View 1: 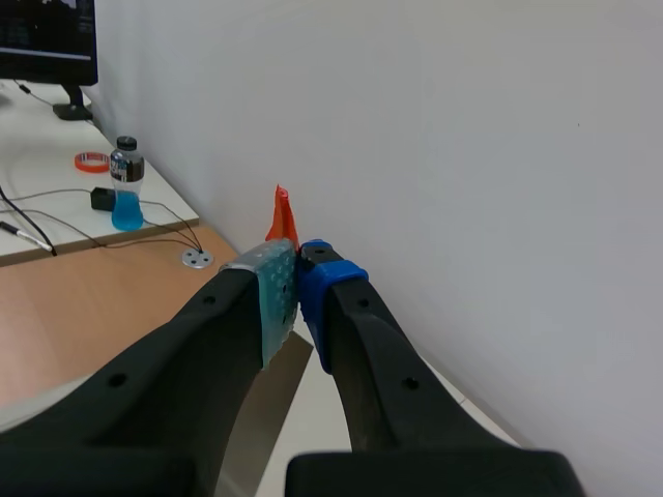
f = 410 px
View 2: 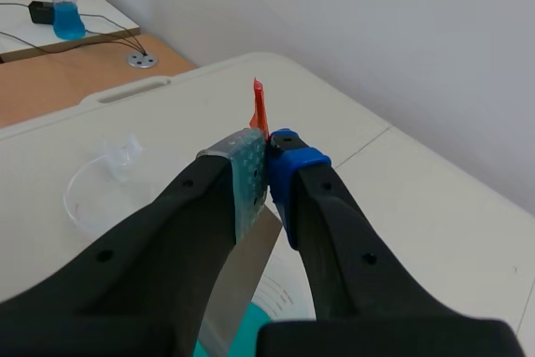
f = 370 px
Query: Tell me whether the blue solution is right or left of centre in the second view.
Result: left
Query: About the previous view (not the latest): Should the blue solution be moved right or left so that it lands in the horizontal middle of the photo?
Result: right
